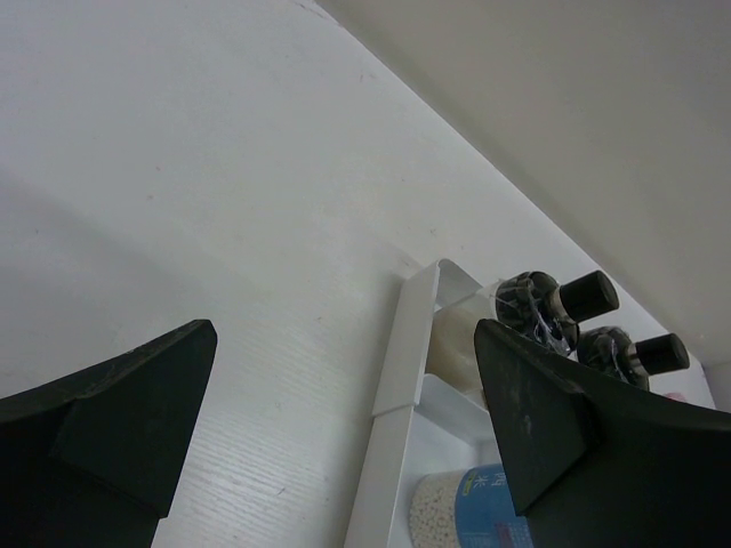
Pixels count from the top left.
<question>What's the depth of point column 338, row 311 in this frame?
A. 26.0 inches B. 12.5 inches C. 6.0 inches</question>
<answer>B</answer>
<question>How far away does point column 203, row 282 sit from the point where this was shot?
A. 21.0 inches B. 10.3 inches</question>
<answer>B</answer>
<question>Point column 345, row 250 — depth?
A. 8.7 inches B. 13.7 inches</question>
<answer>B</answer>
<question>distance camera point column 563, row 331
A. 20.5 inches B. 10.3 inches C. 5.2 inches</question>
<answer>B</answer>
<question>What distance separates point column 520, row 319 from the camera?
A. 19.5 inches B. 10.3 inches</question>
<answer>B</answer>
